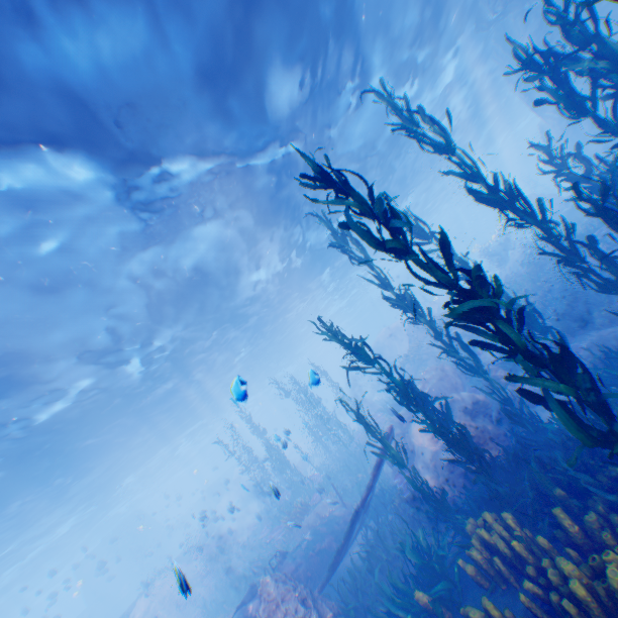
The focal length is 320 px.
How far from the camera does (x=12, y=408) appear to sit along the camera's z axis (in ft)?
42.5

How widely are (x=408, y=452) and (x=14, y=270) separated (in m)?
14.1

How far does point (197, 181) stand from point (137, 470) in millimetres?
36190

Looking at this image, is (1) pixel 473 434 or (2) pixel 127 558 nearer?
(1) pixel 473 434

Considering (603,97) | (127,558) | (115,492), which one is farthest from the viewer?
(127,558)

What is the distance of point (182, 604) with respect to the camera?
19518mm

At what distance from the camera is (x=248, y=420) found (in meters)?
25.1

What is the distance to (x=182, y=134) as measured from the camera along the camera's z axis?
30.9ft

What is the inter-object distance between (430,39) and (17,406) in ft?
77.7

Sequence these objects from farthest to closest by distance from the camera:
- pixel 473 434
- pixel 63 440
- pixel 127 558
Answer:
pixel 127 558 > pixel 63 440 > pixel 473 434

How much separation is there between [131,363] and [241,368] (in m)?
18.0

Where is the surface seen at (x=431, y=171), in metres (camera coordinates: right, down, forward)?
(11.49, -12.87, 30.39)

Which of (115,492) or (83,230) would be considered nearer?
(83,230)

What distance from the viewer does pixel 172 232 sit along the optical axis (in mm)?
12056

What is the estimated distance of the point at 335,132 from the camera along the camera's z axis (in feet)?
48.5

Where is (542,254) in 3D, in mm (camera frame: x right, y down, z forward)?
(4272, -983, 5914)

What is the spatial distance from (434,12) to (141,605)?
35.6 metres

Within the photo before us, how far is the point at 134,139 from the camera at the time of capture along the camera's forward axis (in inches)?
336

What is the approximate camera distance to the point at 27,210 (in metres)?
7.95

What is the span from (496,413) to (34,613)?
96.6m

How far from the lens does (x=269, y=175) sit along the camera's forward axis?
1362 centimetres

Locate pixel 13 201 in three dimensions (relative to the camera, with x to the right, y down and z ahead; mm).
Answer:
(-6899, -2508, 7587)
